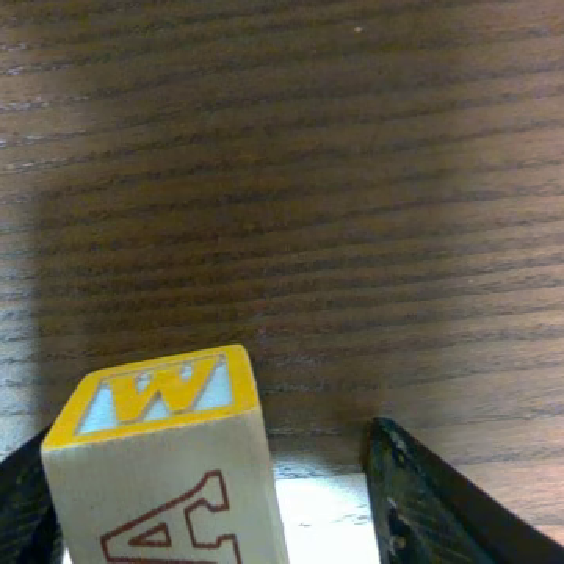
finger-to-pale block at (x=155, y=447) gap	3.3 centimetres
